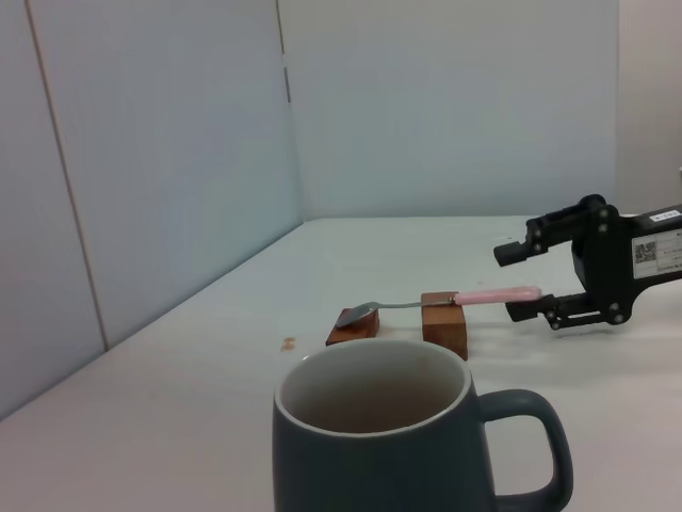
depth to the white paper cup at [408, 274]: can't see any white paper cup
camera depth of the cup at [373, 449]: 21.6 centimeters
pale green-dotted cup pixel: not in the image
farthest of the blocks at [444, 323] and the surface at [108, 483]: the blocks at [444, 323]
